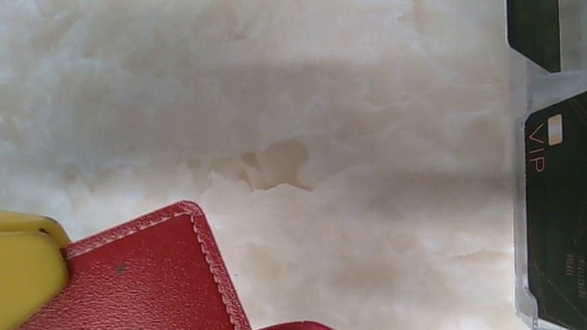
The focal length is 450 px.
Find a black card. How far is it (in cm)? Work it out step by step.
Location: (566, 135)
Edges: (564, 101), (572, 329)
Span in pixels = √((572 - 564)² + (329 - 101)²) = 228 px
True span ≈ 8.4 cm
Depth = focal length · true span / span in pixels = 450 · 8.4 / 228 = 16.6 cm
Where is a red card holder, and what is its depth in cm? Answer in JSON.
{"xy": [148, 319], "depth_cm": 11.6}
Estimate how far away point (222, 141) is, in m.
0.248
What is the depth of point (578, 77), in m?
0.166
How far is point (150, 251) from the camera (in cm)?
11.7
